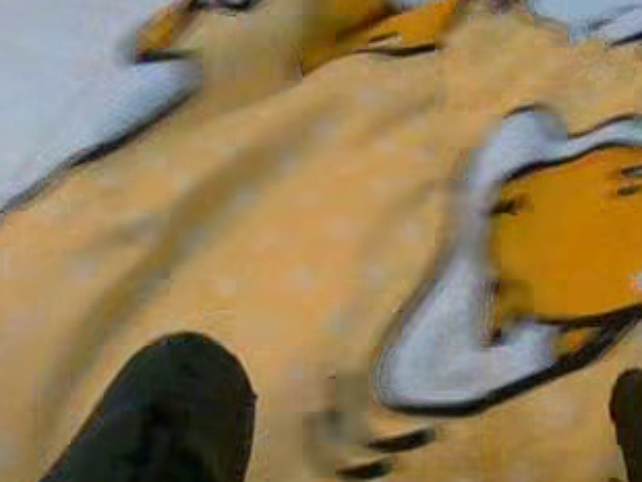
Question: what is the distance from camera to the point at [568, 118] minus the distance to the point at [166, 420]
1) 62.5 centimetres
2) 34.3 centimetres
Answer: 2

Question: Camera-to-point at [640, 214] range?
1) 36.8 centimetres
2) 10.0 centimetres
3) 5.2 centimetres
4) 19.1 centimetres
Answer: 1

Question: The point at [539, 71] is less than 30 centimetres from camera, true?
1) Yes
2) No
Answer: 2

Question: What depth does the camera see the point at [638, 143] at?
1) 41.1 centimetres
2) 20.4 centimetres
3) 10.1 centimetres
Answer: 1

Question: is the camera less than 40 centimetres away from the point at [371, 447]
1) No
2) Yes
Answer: 2

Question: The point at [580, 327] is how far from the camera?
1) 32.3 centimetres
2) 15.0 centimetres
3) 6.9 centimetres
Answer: 1

